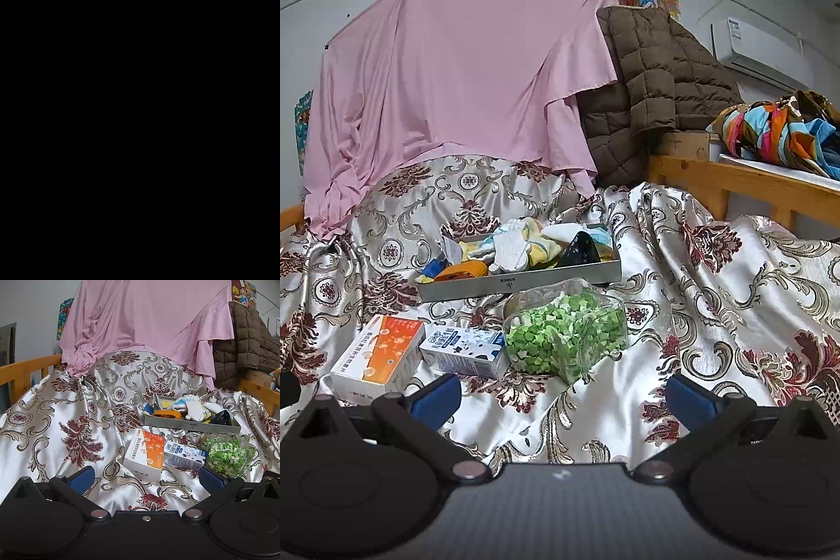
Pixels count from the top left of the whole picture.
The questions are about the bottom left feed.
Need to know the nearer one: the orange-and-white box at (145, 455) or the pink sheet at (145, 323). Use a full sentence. In the depth comparison of the orange-and-white box at (145, 455) and the pink sheet at (145, 323), the closer one is the orange-and-white box.
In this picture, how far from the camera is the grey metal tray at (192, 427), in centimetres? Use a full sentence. Seen from the camera, the grey metal tray at (192, 427) lies at a depth of 52.1 cm.
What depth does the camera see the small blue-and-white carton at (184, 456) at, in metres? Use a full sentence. The small blue-and-white carton at (184, 456) lies at roughly 0.371 m from the camera.
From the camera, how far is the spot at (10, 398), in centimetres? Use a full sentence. In camera coordinates, the spot at (10, 398) has a depth of 45.2 cm.
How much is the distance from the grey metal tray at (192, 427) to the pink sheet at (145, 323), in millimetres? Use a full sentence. The straight-line distance between the grey metal tray at (192, 427) and the pink sheet at (145, 323) is 933 mm.
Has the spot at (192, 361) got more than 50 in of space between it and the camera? no
